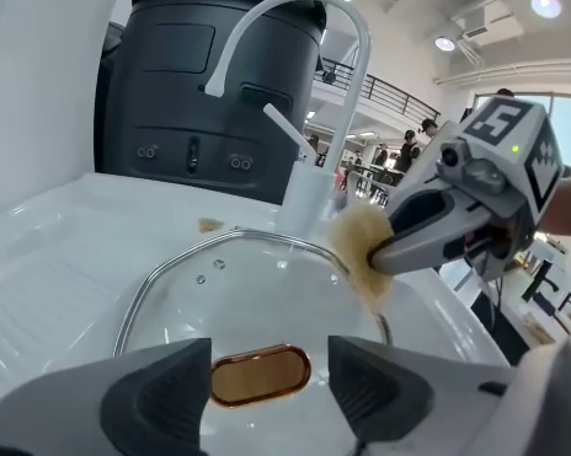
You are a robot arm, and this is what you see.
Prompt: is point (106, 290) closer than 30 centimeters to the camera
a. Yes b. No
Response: a

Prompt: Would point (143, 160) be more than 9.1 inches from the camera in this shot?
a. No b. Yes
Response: b

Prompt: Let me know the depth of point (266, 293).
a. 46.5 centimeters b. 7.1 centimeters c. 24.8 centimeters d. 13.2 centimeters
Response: c

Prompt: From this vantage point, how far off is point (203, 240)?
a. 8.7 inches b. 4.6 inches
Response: a

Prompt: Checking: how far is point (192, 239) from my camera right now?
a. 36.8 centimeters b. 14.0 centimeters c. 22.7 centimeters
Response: c

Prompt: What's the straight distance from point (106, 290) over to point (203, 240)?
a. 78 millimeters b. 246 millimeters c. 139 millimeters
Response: c

